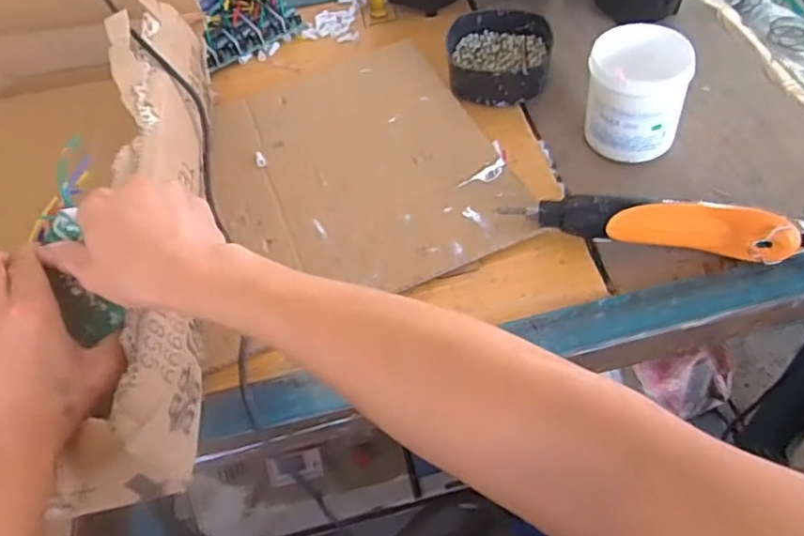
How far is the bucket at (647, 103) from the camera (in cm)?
63.2
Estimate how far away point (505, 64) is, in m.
0.708
